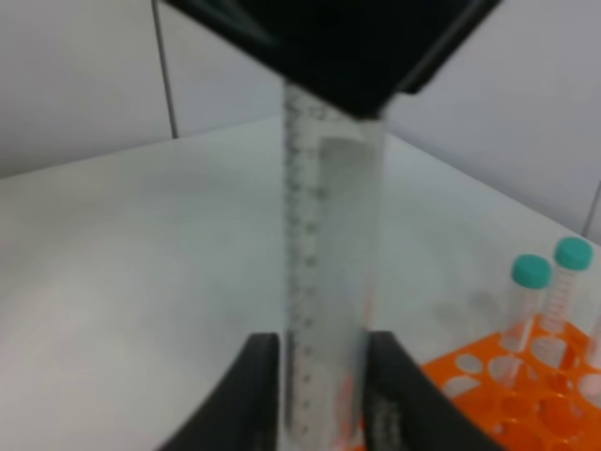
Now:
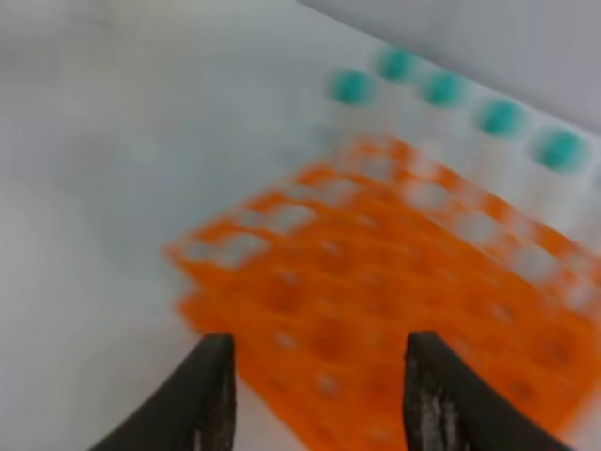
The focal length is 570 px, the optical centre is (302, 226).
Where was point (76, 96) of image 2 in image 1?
[251, 232]
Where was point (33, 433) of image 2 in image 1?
out of view
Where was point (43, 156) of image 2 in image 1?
[220, 284]
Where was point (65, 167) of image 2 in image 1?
[237, 297]
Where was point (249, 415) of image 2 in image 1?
out of view
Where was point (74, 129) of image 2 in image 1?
[248, 262]
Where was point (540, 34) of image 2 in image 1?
out of view
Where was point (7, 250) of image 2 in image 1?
[183, 369]
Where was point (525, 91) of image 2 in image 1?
out of view
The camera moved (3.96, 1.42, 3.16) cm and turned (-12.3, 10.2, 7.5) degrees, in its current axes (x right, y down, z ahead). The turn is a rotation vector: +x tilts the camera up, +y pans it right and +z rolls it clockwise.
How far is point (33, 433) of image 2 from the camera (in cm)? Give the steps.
Match in image 1: out of view, so can't triangulate
Depth by eye: about 28.2 cm
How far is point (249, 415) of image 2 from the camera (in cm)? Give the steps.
Match in image 1: out of view, so can't triangulate
Depth by eye: about 29.7 cm
